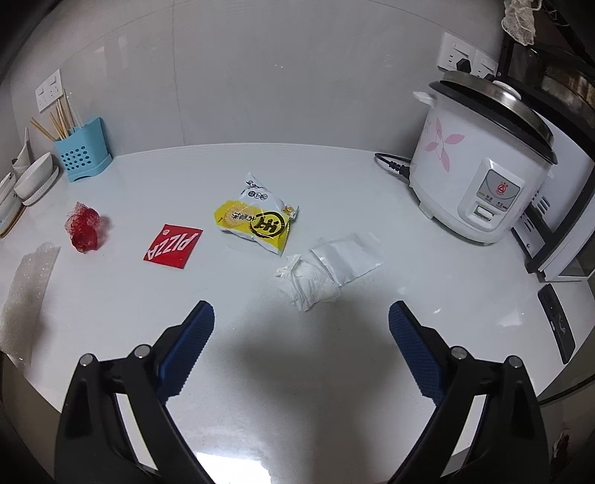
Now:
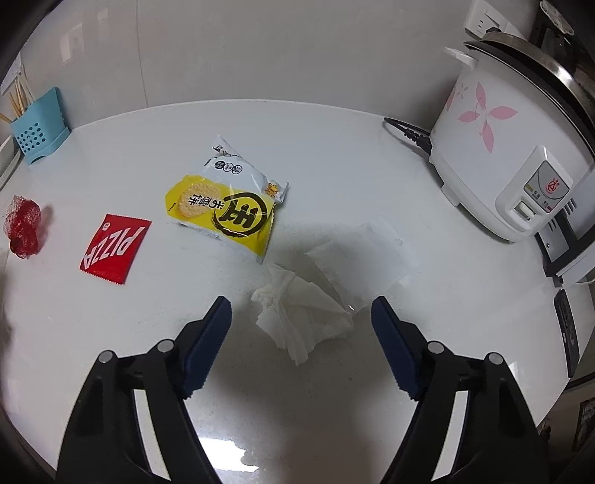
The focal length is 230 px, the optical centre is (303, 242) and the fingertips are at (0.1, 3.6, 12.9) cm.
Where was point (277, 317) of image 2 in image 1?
[290, 283]
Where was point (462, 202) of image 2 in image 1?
[434, 215]
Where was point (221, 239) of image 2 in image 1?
[254, 240]
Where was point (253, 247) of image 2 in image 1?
[276, 244]
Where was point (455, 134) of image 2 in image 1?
[423, 161]
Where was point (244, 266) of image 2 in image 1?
[270, 256]
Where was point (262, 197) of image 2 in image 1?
[281, 214]
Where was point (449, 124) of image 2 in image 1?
[420, 153]
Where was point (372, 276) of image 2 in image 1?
[355, 263]
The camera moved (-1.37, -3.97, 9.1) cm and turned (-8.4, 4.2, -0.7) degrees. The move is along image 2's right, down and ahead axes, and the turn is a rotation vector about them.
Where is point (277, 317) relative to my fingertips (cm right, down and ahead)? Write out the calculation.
In image 1: (290, 283)
Lens distortion: small
Without the rotation = (290, 283) rotated by (8.4, -4.2, 0.7) degrees = (273, 249)
Disparity in y = 249 − 317 = -68 px
Pixels from centre = 249 − 242 = 7 px
Depth = (focal length × move down − pixels from centre × move ahead) ÷ disparity = (230 × (-3.97) − 7 × 9.1) ÷ (-68) = (-913.1 − 63.7) ÷ (-68) = -976.8 ÷ (-68) = 14.4 cm
Right of the camera = (x − centre x) × depth ÷ focal length = (277 − 303) × 14.4 ÷ 230 = -1.6 cm
Down from the camera = (y − centre y) × depth ÷ focal length = (317 − 242) × 14.4 ÷ 230 = 4.7 cm
Offset = (right, down, depth) − fingertips = (-1.6, 4.7, 14.4) − (0.1, 3.6, 12.9) = (-1.7, 1.1, 1.5) cm
Is that point where the fingertips would close? maybe
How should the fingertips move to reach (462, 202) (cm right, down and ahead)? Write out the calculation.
In image 1: (434, 215)
Lens distortion: too large to triangulate
Estimated depth ≈ 23.2 cm
Right of the camera ≈ 19.6 cm
Down from the camera ≈ -5.0 cm
Offset = (right, down, depth) − fingertips = (19.6, -5.0, 23.2) − (0.1, 3.6, 12.9) = (19.5, -8.6, 10.3) cm
Is that point where the fingertips would close? no
